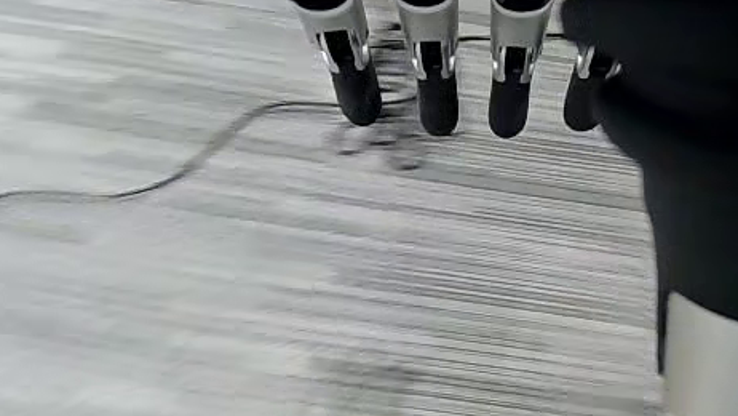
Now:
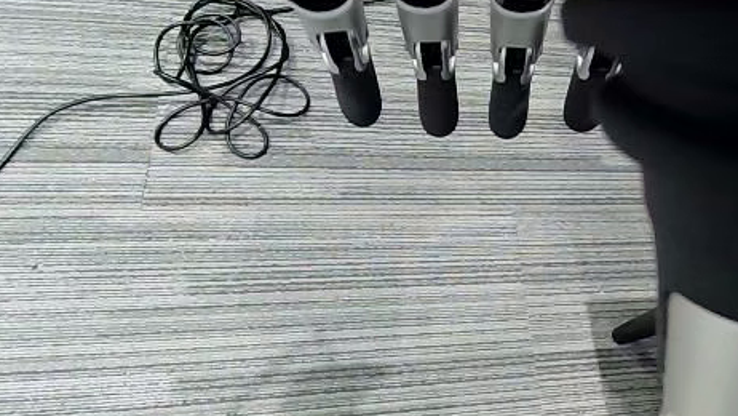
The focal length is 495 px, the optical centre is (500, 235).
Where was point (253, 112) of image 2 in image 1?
[411, 129]
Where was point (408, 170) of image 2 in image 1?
[542, 199]
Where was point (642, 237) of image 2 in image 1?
out of view
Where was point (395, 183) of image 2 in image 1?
[529, 210]
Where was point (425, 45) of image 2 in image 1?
on the gripper
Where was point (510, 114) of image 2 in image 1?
on the gripper
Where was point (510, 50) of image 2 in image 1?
on the gripper
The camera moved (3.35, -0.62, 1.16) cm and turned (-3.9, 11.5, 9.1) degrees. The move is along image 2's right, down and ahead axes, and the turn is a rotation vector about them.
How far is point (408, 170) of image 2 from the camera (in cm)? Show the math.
Same point in image 1: (542, 199)
Lens distortion: small
With the camera's turn undone = (542, 199) rotated by (3.9, -11.5, -9.1) degrees = (434, 166)
Parallax in x = 434 - 408 = 26 px
Pixels from centre = 434 - 500 = -66 px
Depth = (focal length × move right - pixels from centre × move ahead) / parallax = (495 × 3.35 - (-66) × 1.16) / 26 = (1658.25 - (-76.56)) / 26 = 1734.81 / 26 = 66.7 cm
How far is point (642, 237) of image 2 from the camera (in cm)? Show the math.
Same point in image 1: out of view, so can't triangulate
Estimated depth ≈ 71.5 cm
